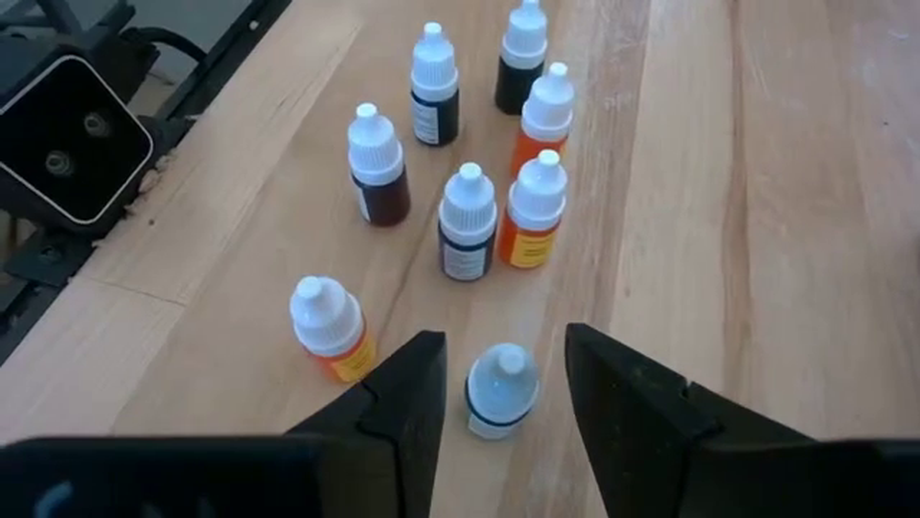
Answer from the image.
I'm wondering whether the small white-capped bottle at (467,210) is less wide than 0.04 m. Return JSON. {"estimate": true}
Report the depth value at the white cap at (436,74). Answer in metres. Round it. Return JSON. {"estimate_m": 0.17}
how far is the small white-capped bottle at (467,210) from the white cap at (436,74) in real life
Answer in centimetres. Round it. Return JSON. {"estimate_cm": 6}
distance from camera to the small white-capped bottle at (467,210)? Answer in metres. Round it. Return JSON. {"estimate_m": 0.13}
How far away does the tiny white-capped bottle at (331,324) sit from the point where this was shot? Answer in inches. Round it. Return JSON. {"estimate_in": 5}
